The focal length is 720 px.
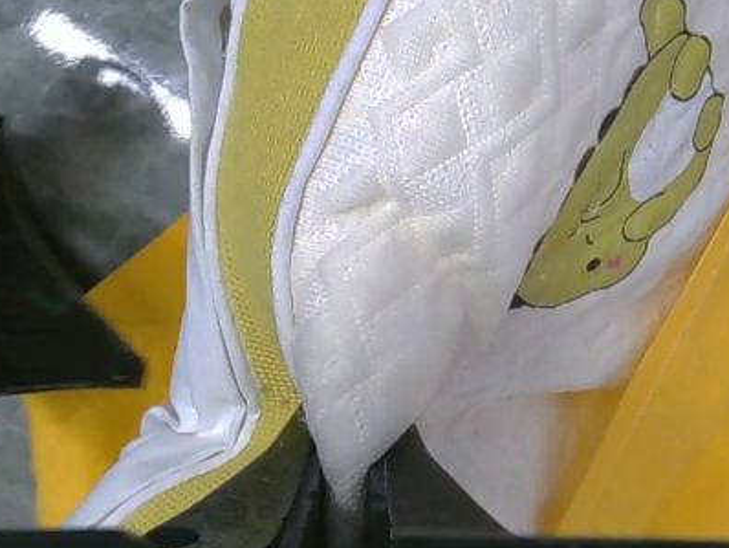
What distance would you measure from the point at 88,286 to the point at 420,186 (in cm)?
33.6

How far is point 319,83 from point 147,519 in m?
0.069

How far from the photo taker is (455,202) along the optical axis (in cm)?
10.8

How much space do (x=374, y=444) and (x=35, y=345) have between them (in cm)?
23.4

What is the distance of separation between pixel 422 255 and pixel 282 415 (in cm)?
3.3

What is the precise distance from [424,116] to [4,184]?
0.710 feet

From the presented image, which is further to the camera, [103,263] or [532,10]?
[103,263]

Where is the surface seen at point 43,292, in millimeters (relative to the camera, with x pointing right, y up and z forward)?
(-128, -7, 290)

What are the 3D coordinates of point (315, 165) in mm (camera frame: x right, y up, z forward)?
(-7, 16, 110)

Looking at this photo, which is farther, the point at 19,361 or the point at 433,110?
the point at 19,361

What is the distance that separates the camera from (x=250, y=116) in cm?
11.8

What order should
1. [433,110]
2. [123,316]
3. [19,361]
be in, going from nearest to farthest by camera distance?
[433,110] < [19,361] < [123,316]

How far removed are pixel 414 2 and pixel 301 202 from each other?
0.108 feet

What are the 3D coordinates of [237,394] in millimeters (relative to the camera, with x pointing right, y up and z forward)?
(-21, -20, 121)

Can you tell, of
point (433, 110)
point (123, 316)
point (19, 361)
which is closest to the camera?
point (433, 110)

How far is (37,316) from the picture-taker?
29.1 centimetres

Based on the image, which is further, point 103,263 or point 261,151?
point 103,263

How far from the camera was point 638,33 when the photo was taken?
0.407 feet

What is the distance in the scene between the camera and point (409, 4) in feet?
0.344

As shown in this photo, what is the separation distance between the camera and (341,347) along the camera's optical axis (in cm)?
10.3

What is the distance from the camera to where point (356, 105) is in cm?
10.8

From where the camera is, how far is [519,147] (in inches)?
4.34

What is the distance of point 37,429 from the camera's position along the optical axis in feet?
1.195
